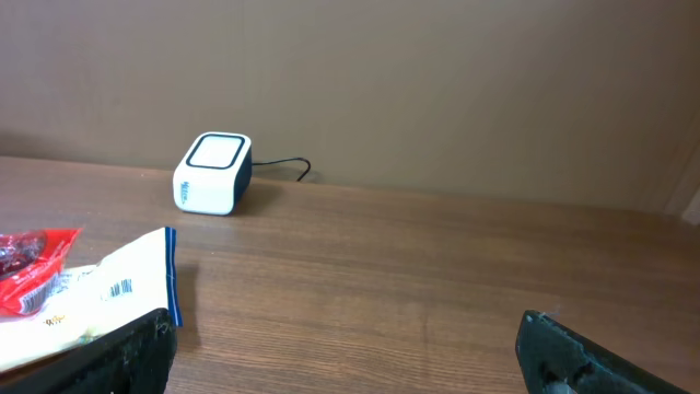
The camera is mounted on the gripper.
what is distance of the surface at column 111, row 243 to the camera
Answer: Depth: 43.3 centimeters.
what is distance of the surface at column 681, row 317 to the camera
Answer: Depth: 37.7 centimeters.
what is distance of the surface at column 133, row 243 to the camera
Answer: Depth: 36.9 centimeters.
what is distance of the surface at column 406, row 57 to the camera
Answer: Depth: 54.3 centimeters.
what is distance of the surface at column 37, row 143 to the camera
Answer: Depth: 66.7 centimeters.
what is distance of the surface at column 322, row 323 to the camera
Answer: Depth: 33.8 centimeters.
